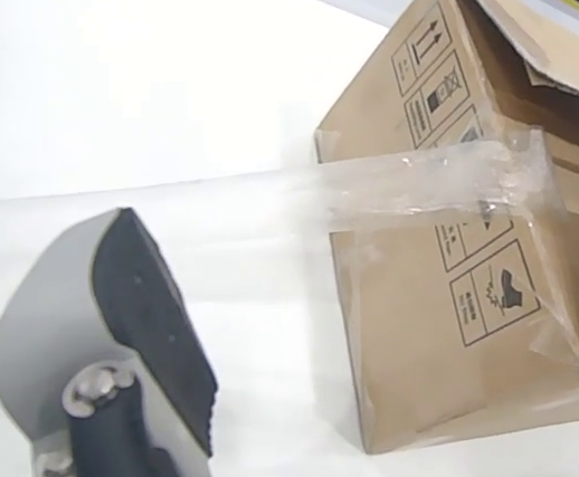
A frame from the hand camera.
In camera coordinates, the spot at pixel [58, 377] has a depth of 9 cm.
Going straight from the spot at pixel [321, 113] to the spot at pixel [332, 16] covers 13 cm.
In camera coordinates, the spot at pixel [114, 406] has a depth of 8 cm.
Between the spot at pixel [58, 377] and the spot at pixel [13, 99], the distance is 29 cm.
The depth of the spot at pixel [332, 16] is 51 cm.
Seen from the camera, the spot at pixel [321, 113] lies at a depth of 44 cm.
